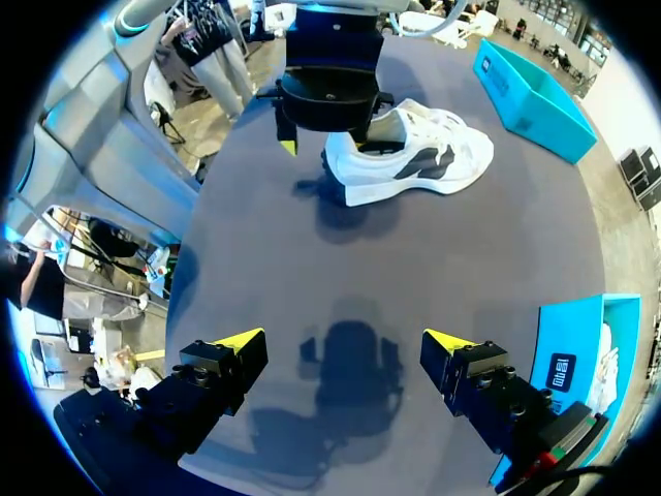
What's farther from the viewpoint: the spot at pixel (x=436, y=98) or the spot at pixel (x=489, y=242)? The spot at pixel (x=436, y=98)
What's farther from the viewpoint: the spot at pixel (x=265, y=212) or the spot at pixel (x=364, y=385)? The spot at pixel (x=265, y=212)
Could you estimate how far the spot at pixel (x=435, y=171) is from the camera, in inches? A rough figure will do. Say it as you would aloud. Eleven inches
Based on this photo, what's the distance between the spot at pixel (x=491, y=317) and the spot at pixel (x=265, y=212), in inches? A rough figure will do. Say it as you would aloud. Fifteen inches
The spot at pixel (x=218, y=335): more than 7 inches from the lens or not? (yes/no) Yes
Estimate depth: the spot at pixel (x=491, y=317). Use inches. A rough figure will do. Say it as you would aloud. Ten inches
